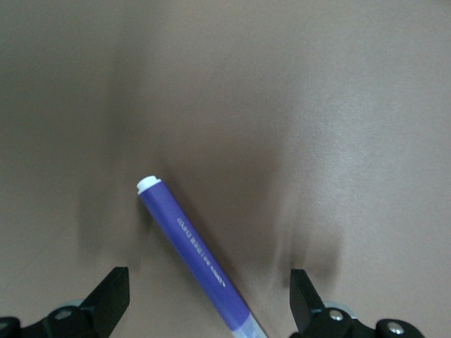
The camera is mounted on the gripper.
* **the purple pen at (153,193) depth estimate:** 6 inches
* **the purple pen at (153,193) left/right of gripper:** Left
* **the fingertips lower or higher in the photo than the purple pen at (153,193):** Lower
